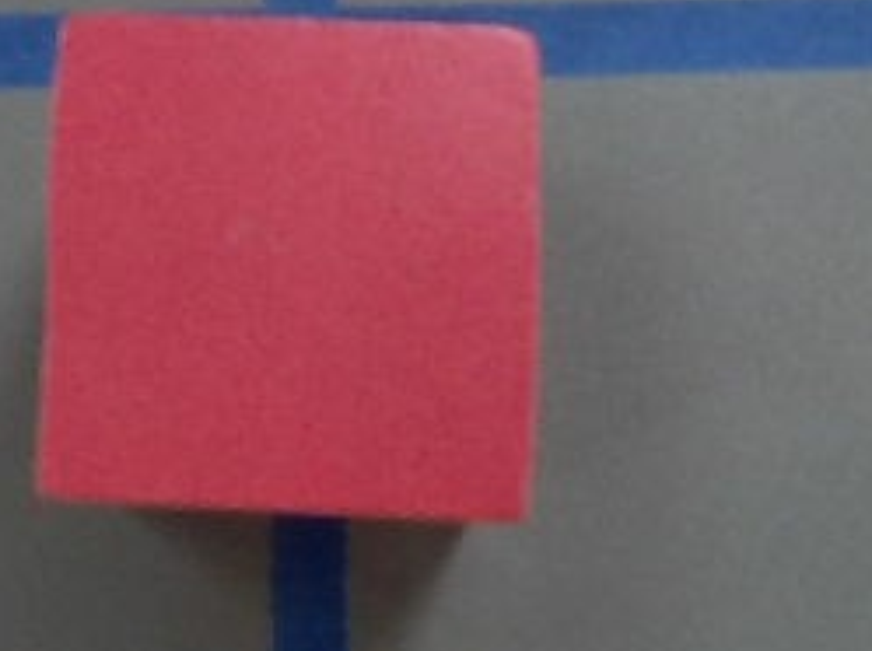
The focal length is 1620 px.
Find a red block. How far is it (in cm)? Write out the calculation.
Position in the image: (295, 201)
Edge pixels: (283, 509), (304, 19)
Size in pixels = √((304 - 283)² + (509 - 19)²) = 490 px
Actual size ≈ 5.1 cm
Depth = focal length × actual size / size in pixels = 1620 × 5.1 / 490 = 16.9 cm
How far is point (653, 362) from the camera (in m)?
0.211
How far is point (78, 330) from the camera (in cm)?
16.6
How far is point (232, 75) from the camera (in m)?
0.167
